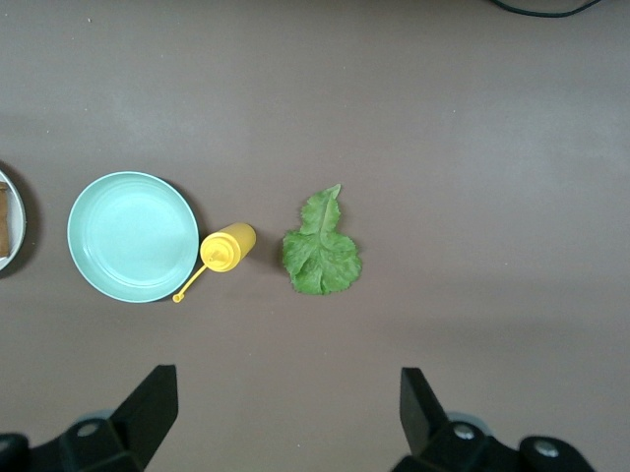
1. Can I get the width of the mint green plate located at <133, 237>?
Best guess: 0.201 m.
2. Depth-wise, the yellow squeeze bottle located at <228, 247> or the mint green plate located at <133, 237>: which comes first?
The yellow squeeze bottle is nearer the lens.
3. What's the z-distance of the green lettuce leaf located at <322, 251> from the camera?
Around 0.574 m.
